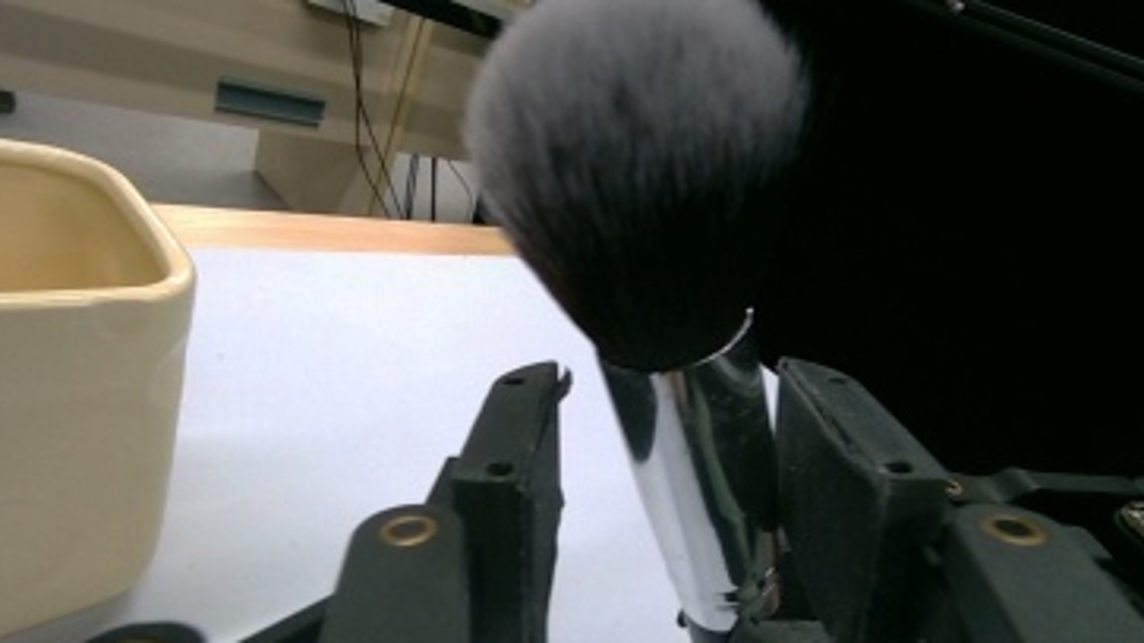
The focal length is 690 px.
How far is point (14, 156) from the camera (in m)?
0.181
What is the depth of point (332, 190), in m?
1.727
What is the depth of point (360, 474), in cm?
28.9
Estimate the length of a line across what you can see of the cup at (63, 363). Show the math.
True span ~ 12.9 cm
Opposite edges: (63, 149), (63, 616)
Apparent span = 616 - 149 = 467 px
